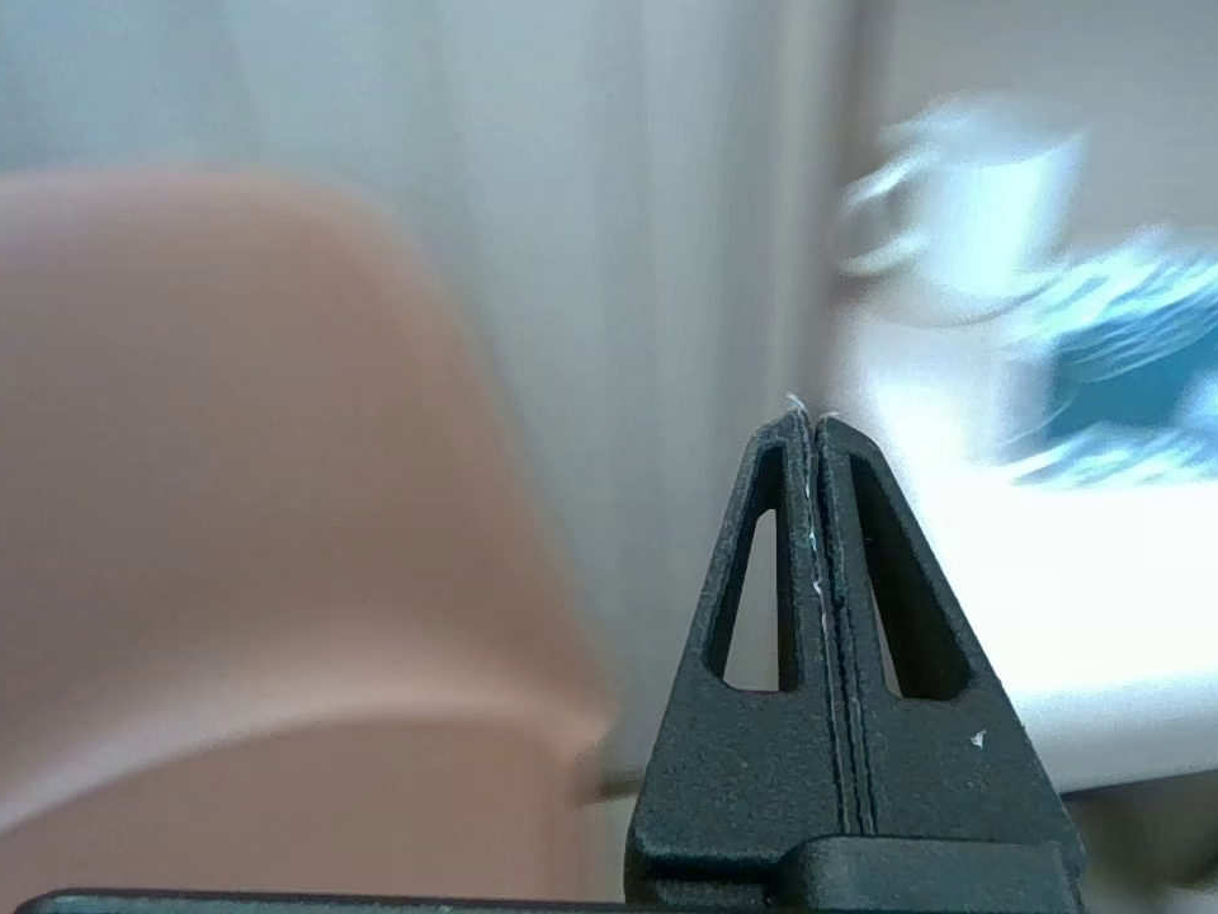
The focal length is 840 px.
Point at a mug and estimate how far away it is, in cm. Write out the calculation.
Pixel: (976, 175)
Endpoints: (863, 179), (1060, 231)
Apparent span = sqrt((1060 - 863)^2 + (231 - 179)^2) = 204 px
Physical span ≈ 11.1 cm
Distance = focal length * physical span / apparent span = 840 * 11.1 / 204 = 45.7 cm
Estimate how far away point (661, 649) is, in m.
0.875
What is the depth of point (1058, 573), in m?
0.325
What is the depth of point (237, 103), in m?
0.491
